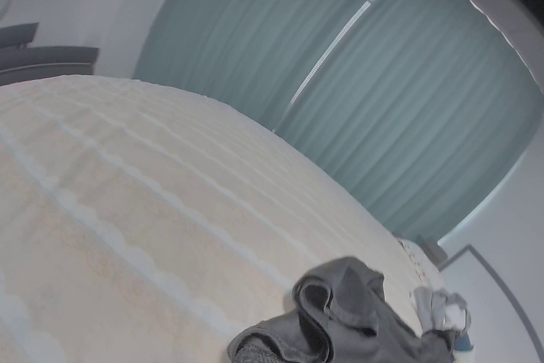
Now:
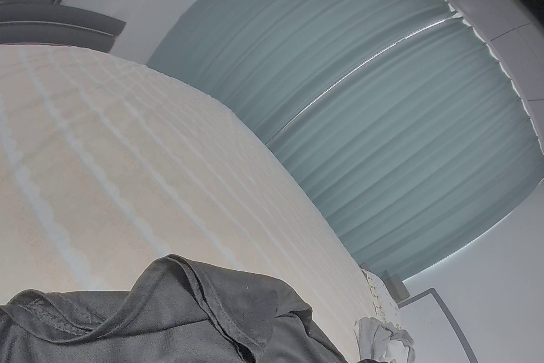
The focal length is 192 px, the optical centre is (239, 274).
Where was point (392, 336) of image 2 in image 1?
[447, 301]
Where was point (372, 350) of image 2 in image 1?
[432, 319]
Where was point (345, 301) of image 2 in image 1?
[396, 274]
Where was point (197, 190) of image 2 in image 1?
[248, 187]
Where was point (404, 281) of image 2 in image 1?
[439, 243]
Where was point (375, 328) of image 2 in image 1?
[431, 296]
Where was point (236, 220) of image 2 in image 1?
[291, 211]
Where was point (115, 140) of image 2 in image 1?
[152, 150]
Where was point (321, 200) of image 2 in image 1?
[340, 176]
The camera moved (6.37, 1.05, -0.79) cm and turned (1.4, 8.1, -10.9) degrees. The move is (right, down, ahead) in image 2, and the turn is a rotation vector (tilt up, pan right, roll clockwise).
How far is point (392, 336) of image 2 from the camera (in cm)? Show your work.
Same point in image 1: (447, 301)
Lens distortion: too large to triangulate
Depth by eye ≈ 48.1 cm
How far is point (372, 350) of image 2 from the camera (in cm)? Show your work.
Same point in image 1: (432, 319)
Lens distortion: too large to triangulate
Depth by eye ≈ 44.3 cm
